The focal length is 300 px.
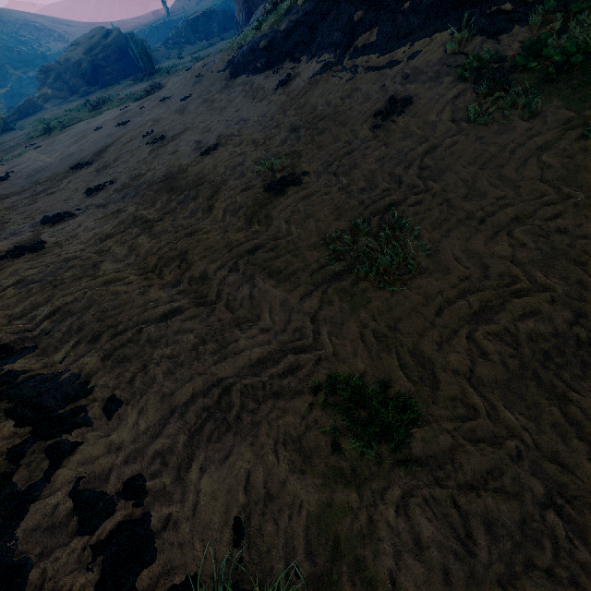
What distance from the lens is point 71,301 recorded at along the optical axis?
12.2 feet

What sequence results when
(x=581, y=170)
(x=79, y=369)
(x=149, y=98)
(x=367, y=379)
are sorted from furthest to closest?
(x=149, y=98)
(x=581, y=170)
(x=79, y=369)
(x=367, y=379)

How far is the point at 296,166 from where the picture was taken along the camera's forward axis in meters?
5.57

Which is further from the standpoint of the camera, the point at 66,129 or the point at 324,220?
the point at 66,129

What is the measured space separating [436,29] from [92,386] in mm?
8599

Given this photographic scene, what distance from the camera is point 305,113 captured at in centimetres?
730

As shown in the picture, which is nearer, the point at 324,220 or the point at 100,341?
the point at 100,341

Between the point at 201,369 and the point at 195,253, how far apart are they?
2270 mm

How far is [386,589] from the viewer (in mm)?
1340

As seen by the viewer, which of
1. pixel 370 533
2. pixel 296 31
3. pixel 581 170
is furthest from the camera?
pixel 296 31

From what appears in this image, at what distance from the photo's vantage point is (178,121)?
11.1 meters

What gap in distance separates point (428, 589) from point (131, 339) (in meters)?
2.97

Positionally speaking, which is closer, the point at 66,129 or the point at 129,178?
the point at 129,178

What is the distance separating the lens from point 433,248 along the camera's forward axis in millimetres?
3191

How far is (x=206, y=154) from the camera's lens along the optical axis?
7.52 metres

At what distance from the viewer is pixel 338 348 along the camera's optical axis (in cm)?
255

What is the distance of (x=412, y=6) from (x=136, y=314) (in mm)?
8673

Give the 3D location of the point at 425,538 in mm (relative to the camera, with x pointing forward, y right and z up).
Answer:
(1479, 650, -1218)

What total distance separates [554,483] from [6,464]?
10.7ft

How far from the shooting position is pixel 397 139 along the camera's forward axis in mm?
5016

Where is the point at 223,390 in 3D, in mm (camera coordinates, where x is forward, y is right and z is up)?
(2346, -568, -751)

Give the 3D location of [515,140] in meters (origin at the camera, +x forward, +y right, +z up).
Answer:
(3.92, 2.92, 2.05)

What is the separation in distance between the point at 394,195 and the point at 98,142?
13.7 m
